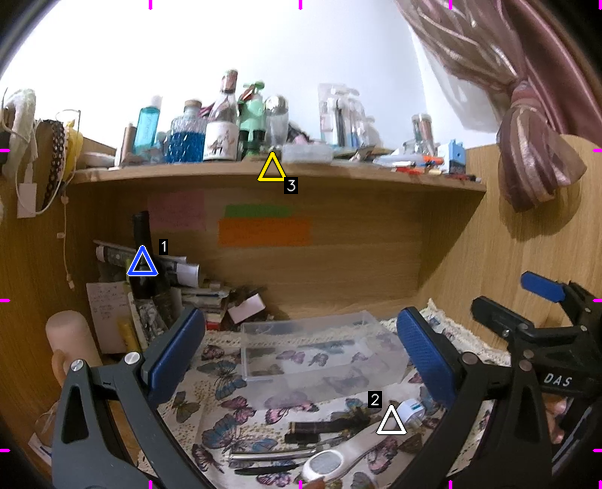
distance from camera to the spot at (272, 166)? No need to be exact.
about 275 millimetres
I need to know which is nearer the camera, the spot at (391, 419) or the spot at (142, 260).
the spot at (391, 419)
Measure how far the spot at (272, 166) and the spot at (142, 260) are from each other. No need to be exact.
about 246 millimetres
